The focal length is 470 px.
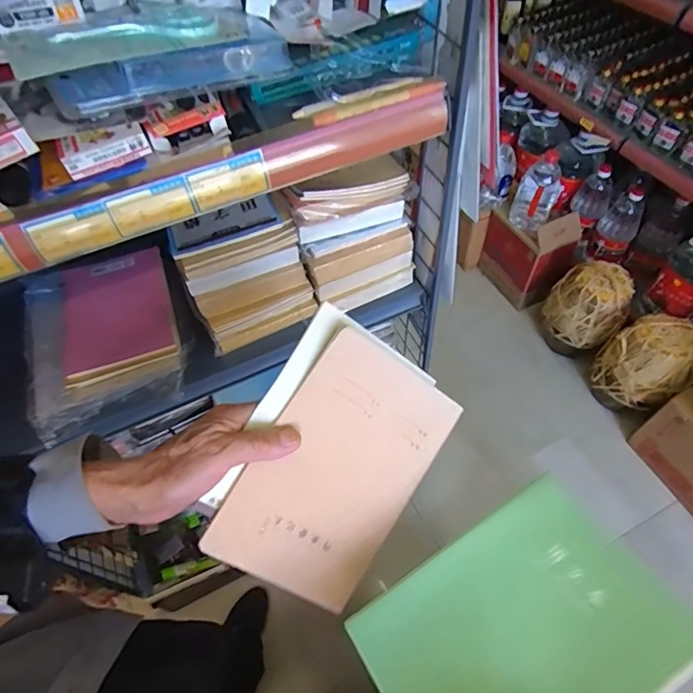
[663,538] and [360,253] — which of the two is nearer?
[360,253]

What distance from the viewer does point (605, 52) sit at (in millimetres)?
1398

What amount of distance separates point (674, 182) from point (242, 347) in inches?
51.68

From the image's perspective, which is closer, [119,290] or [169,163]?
[169,163]

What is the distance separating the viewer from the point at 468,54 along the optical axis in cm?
44.0

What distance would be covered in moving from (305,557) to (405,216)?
45.7 centimetres

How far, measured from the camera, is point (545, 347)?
164.9 centimetres

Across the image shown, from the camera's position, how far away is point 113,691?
378 millimetres

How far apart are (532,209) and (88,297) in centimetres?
132.3

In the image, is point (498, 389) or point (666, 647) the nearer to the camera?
point (666, 647)

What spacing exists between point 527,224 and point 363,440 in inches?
54.71

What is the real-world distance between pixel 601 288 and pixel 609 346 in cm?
17.2

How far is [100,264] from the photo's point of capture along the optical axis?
720mm

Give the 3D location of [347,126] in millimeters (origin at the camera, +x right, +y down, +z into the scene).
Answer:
(1, -209, 449)

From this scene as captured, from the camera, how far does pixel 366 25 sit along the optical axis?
469 mm

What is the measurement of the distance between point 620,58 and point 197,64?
1.51 m

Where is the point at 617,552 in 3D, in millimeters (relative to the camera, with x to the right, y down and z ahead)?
(192, 146, 334)

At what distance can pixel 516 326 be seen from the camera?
1.70 metres

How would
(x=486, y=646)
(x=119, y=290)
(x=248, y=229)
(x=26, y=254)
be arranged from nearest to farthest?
(x=486, y=646)
(x=26, y=254)
(x=248, y=229)
(x=119, y=290)

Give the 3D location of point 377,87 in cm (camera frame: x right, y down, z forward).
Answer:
(3.0, -25.0, 45.6)

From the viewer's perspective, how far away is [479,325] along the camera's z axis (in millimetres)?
1738

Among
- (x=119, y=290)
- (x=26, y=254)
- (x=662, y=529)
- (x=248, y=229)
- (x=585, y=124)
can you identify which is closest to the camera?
(x=26, y=254)

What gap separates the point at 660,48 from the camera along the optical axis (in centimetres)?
139.2
